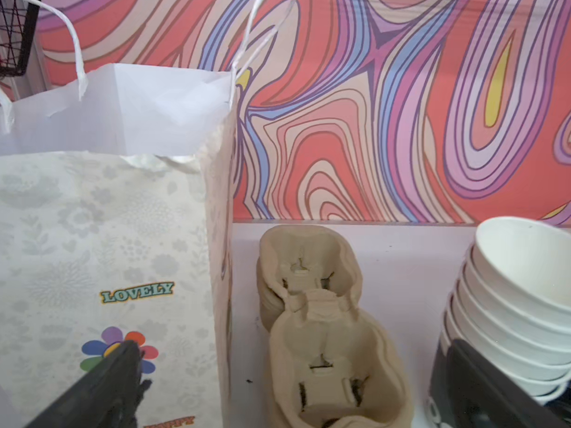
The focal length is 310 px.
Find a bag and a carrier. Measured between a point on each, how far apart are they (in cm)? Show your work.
Bag: at (60, 246), depth ≈ 13.2 cm
Carrier: at (327, 343), depth ≈ 28.3 cm
Gap across the image ≈ 17.0 cm
Depth gap = 28.3 - 13.2 = 15.1 cm
Total distance = √(gap across the image² + depth gap²) = √(17.0² + 15.1²) = 22.7 cm
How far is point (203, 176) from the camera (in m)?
0.13
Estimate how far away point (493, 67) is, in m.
0.53
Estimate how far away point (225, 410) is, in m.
0.22
